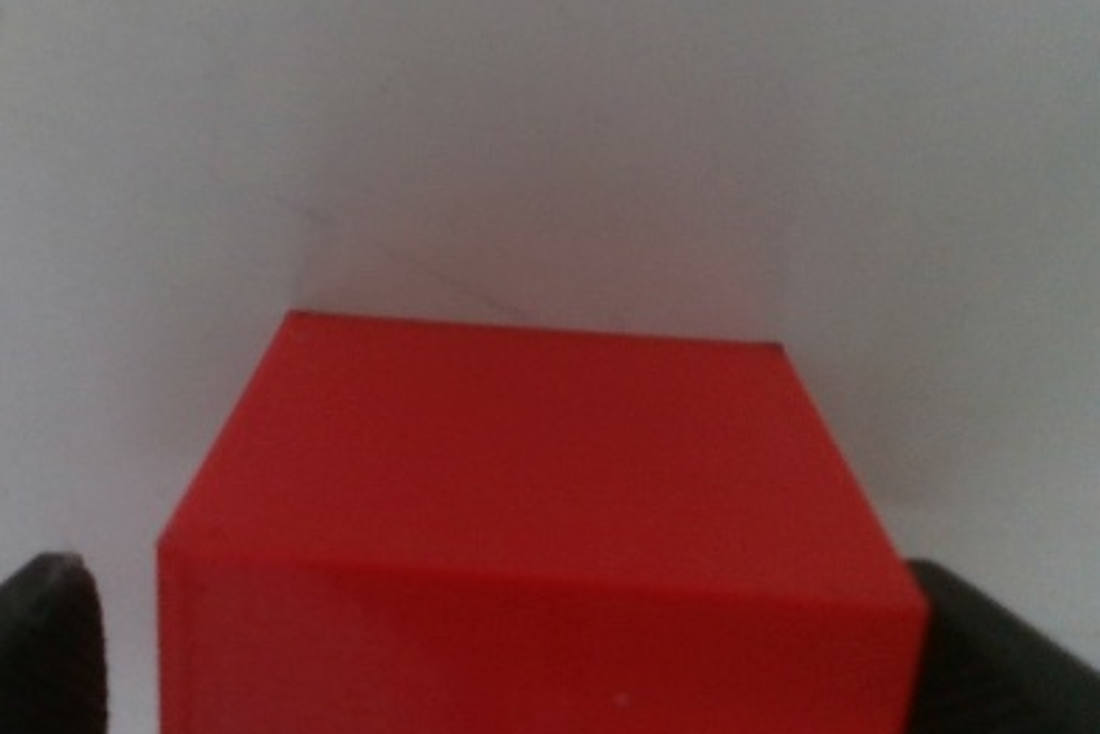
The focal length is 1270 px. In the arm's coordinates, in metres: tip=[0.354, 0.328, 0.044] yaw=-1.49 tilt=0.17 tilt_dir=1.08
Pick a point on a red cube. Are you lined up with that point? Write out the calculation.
Red cube: pixel (533, 569)
Where the gripper would land: (477, 653)
Offset right in the picture ≈ 0.006 m
Offset up in the picture ≈ 0.021 m
Picture right, in the arm's axes = (cos(yaw), sin(yaw)) = (cos(-1.49), sin(-1.49)) = (0.081, -0.997)
Picture up, in the arm's axes = (-sin(yaw), cos(yaw)) = (0.997, 0.081)
Move = offset right × picture right + offset up × picture up = 0.006 × (0.081, -0.997) + 0.021 × (0.997, 0.081) = (0.021, -0.004) m
Goal = tip + move = (0.354, 0.328) + (0.021, -0.004) = (0.375, 0.324) m
Distance to move = √(0.021² + (-0.004)²) = 0.021 m
Lined up (within 0.02 m)? 0.021 ≥ 0.02, so no
